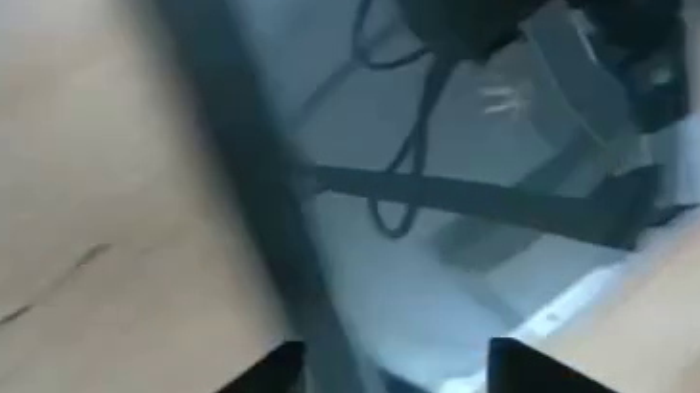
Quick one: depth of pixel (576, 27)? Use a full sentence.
From the viewpoint of this photo, pixel (576, 27) is 172 mm away.
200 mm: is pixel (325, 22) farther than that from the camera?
No.
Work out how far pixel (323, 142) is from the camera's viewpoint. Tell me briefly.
The photo places pixel (323, 142) at a depth of 132 mm.
